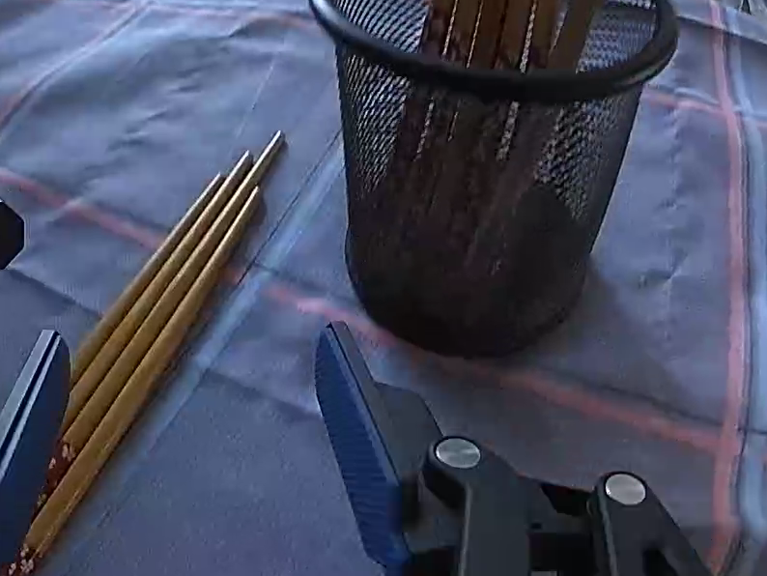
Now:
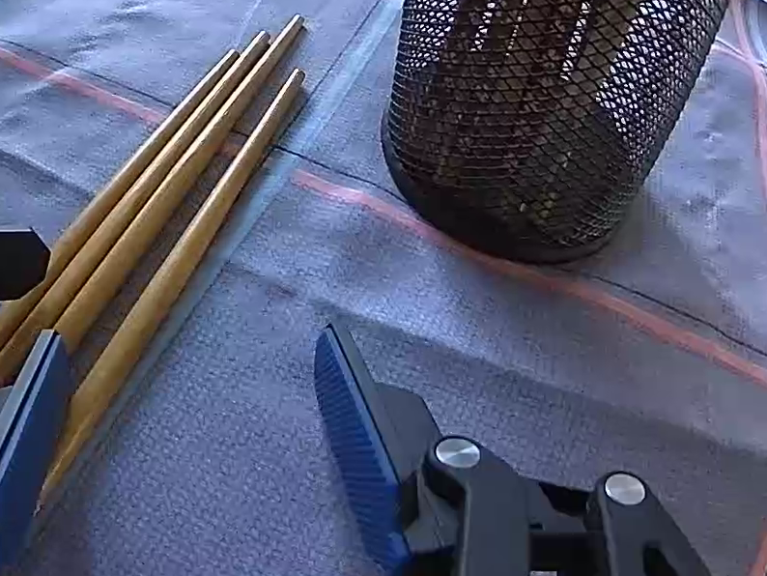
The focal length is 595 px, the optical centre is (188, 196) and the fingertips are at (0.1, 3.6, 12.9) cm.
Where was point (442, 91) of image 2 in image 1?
[385, 216]
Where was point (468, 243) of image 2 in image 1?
[416, 342]
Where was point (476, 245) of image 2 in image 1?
[423, 344]
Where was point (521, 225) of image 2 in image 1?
[461, 324]
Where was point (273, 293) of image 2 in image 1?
[244, 394]
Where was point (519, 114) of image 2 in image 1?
[449, 233]
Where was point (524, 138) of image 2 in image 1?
[455, 252]
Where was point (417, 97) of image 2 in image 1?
[366, 222]
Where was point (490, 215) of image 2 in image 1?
[434, 317]
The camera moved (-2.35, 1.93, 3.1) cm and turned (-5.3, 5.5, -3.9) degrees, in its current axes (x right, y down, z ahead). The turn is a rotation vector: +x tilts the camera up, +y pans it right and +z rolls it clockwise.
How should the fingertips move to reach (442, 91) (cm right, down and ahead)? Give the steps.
In image 1: (385, 216)
Lens distortion: too large to triangulate
Depth by eye ≈ 12.6 cm
Right of the camera ≈ 5.8 cm
Down from the camera ≈ -2.4 cm
From the fingertips = (right, down, depth) − fingertips = (5.8, -2.4, 12.6) − (0.1, 3.6, 12.9) = (5.7, -6.0, -0.3) cm
Between the fingers? no
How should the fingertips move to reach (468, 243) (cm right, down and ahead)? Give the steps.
In image 1: (416, 342)
Lens distortion: large, but it mostly cancels out here
Without the rotation = (416, 342) rotated by (5.3, -5.5, 3.9) degrees = (341, 294)
Parallax in x = 341 − 468 = -127 px
Pixels from centre = 341 − 188 = 153 px
Depth = (focal length × move right − pixels from centre × move ahead) / parallax = (595 × (-2.35) − 153 × 3.1) / (-127) = (-1398.25 − 474.3) / (-127) = -1872.55 / (-127) = 14.7 cm
Right of the camera ≈ 7.5 cm
Down from the camera ≈ 1.3 cm
From the fingertips = (right, down, depth) − fingertips = (7.5, 1.3, 14.7) − (0.1, 3.6, 12.9) = (7.4, -2.3, 1.8) cm
Between the fingers? no
